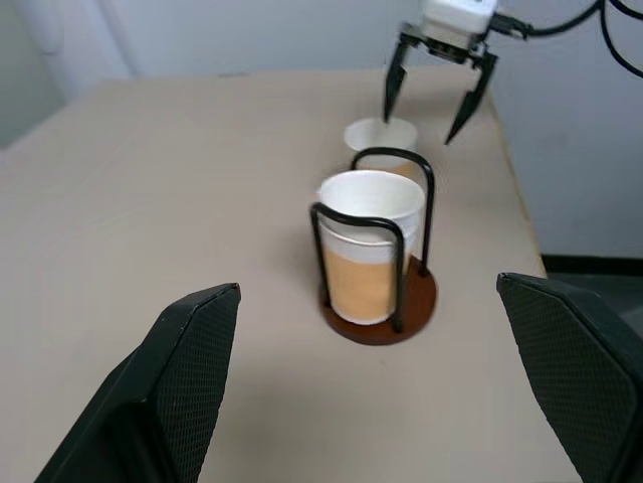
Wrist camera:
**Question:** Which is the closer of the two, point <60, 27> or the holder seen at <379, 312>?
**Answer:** holder seen at <379, 312>

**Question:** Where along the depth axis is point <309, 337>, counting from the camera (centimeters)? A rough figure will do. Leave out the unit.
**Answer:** 32

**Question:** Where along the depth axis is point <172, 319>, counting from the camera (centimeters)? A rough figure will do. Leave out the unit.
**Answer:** 8

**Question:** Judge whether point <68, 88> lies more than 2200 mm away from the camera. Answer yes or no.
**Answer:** No.

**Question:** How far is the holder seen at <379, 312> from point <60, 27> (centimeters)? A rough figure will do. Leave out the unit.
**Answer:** 96

